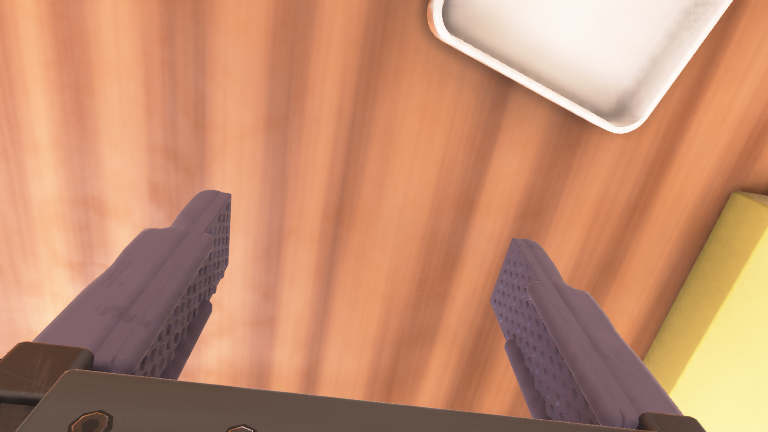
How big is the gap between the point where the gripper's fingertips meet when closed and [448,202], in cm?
13.5

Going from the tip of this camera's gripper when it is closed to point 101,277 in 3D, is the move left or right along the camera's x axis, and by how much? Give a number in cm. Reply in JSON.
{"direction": "left", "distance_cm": 5.5}

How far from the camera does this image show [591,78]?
24.7 cm

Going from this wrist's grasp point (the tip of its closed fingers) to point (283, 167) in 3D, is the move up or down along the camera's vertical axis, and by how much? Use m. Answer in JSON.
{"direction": "up", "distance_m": 0.041}

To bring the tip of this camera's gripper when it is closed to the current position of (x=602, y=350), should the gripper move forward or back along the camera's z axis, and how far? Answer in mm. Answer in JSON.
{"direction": "back", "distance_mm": 51}

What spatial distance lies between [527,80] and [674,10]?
93 millimetres

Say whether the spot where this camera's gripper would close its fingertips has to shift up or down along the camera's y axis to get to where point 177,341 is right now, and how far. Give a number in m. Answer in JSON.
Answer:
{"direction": "down", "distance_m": 0.019}

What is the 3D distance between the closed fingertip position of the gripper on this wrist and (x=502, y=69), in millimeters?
125

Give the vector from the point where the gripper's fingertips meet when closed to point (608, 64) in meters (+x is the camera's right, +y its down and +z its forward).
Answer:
(0.130, -0.096, 0.091)

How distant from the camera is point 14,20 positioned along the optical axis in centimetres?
22.3

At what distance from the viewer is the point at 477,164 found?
0.269m

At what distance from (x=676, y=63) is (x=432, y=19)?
5.06 inches

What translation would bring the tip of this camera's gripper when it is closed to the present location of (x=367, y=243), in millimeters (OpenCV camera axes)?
(-6, 6, 134)

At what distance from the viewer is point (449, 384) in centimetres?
34.3

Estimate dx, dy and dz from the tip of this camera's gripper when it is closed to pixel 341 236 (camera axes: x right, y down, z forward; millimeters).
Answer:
(-23, 1, 131)

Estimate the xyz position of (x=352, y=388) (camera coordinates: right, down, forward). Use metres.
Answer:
(-0.024, 0.134, 0.339)

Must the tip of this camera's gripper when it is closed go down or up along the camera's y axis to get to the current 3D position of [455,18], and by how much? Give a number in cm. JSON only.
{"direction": "up", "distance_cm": 11.6}

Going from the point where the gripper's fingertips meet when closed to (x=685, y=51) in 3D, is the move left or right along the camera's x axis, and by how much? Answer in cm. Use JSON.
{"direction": "right", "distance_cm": 15.8}

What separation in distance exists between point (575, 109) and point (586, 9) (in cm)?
5.4

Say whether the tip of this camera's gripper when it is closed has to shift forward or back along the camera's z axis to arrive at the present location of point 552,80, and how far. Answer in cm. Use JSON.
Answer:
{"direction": "forward", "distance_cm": 9.3}
